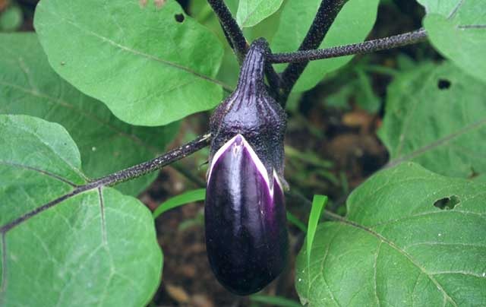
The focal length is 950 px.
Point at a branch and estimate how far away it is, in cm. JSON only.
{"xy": [351, 48], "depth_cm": 59.0}
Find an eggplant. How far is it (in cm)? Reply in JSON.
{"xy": [247, 182], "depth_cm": 57.9}
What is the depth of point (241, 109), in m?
0.590
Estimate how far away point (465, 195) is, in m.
0.638
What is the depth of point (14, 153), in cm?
61.8
